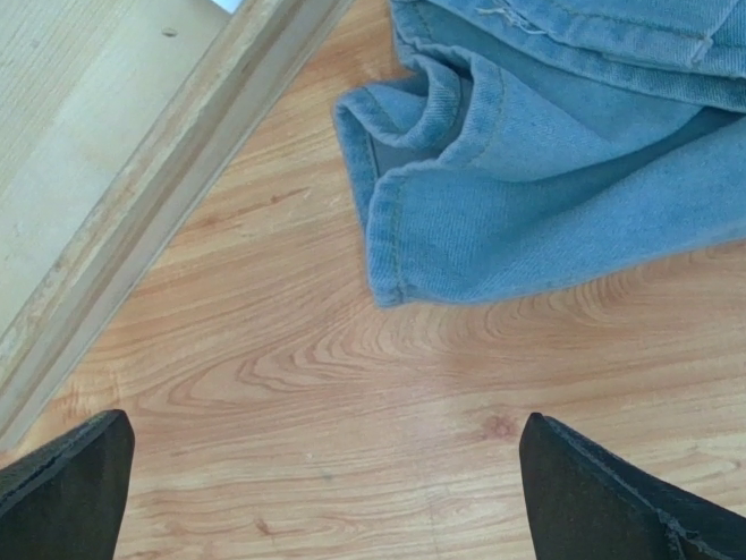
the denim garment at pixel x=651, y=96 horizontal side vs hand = right
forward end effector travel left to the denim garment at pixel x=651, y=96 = 0.190 meters
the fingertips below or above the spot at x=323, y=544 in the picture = above
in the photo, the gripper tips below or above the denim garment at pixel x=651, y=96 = below
